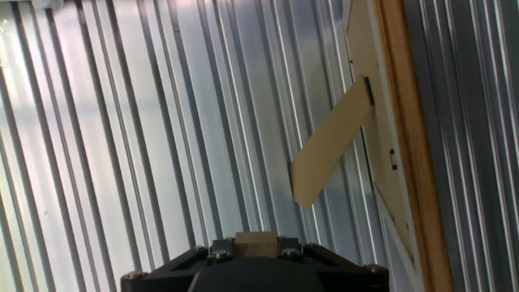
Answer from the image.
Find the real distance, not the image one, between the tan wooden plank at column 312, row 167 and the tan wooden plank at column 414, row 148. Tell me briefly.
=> roughly 25.8 centimeters
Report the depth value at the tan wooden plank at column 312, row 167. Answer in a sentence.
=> I'd estimate 46.7 centimeters.
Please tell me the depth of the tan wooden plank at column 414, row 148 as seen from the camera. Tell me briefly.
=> About 21.1 centimeters.
